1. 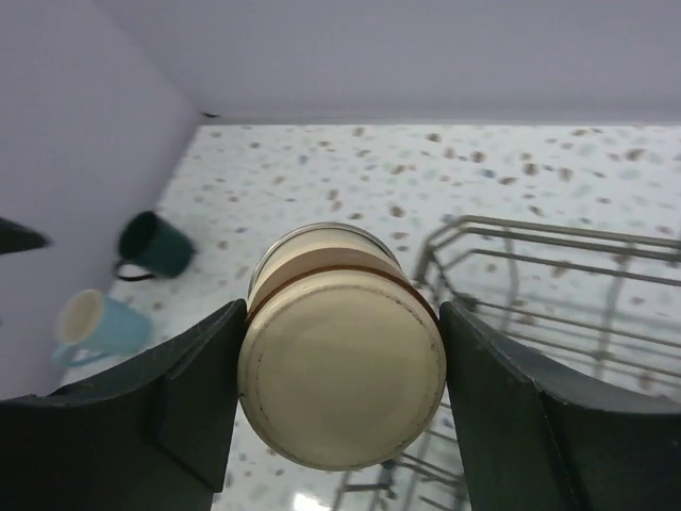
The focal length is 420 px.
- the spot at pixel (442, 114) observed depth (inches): 24
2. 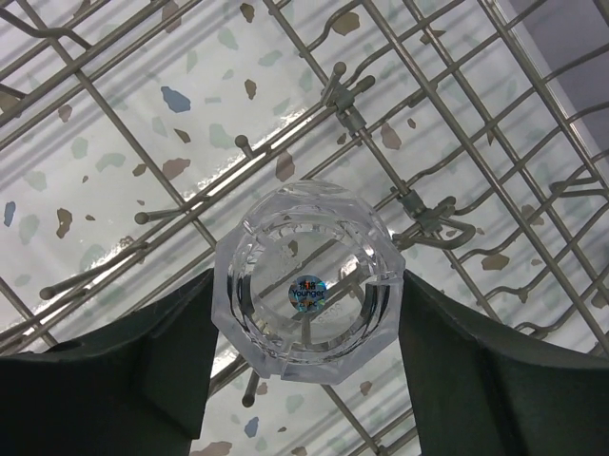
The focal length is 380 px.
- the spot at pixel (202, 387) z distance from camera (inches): 5
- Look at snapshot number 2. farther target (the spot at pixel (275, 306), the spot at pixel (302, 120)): spot at pixel (302, 120)
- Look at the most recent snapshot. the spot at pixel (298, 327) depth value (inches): 5
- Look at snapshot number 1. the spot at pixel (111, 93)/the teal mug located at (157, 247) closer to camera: teal mug located at (157, 247)
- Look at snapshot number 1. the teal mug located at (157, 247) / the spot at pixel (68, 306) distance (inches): 6
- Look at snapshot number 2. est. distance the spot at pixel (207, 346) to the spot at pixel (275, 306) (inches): 1
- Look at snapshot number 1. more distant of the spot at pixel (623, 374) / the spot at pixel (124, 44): spot at pixel (124, 44)
